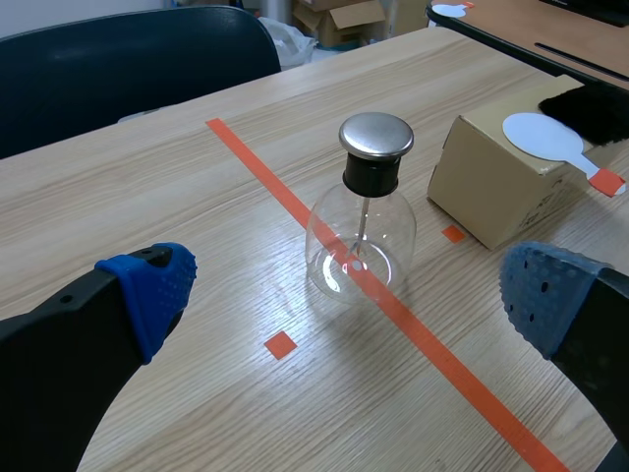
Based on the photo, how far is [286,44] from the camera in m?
1.920

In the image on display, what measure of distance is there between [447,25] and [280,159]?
22.10 inches

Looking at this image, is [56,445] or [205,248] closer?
[56,445]

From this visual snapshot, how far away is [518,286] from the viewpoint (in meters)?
0.094

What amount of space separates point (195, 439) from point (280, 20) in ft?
7.665

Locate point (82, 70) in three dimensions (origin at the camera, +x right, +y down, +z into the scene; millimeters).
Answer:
(-323, -238, 523)

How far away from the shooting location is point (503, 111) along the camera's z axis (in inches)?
14.53

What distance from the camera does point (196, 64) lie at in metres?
0.589

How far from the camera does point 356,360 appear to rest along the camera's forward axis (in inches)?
12.41

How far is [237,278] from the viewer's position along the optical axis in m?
0.360

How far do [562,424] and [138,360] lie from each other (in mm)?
321

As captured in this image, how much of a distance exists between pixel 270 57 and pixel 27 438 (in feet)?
2.145

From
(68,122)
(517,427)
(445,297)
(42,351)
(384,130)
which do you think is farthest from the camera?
(68,122)

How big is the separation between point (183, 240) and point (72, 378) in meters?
0.327

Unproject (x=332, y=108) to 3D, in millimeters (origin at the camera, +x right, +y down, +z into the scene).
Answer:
(21, -192, 548)

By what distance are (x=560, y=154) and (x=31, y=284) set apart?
48.2 cm

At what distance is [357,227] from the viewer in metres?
0.294

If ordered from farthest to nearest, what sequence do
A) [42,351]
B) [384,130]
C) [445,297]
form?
[445,297], [384,130], [42,351]

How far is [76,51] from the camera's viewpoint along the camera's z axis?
0.520 meters

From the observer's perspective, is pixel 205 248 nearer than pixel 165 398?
No

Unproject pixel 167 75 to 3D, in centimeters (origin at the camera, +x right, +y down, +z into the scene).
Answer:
(-22.8, -25.6, 58.1)

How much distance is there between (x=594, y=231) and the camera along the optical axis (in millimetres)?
418

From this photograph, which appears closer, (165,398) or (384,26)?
(165,398)
